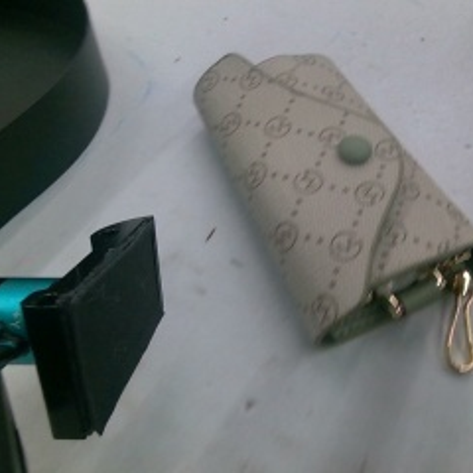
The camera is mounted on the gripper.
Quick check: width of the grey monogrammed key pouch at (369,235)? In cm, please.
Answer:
about 5.0 cm
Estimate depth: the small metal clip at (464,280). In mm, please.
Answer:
about 131 mm
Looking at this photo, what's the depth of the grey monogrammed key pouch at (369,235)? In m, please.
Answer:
about 0.115 m
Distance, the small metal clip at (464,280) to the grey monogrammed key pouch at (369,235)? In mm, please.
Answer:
about 39 mm
